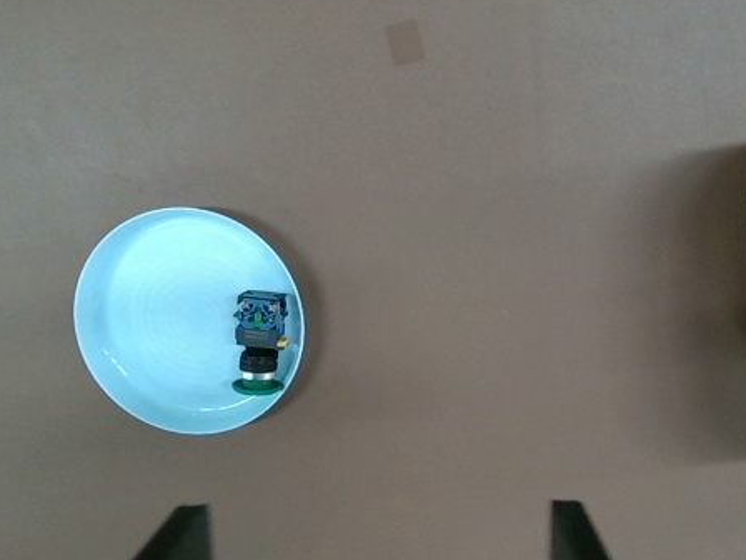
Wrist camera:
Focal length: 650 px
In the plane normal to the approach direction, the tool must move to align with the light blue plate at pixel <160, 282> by 20.4 centimetres left and 2.6 centimetres up.
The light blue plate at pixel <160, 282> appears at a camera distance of 52.3 centimetres.
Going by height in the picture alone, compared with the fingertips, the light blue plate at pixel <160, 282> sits higher.
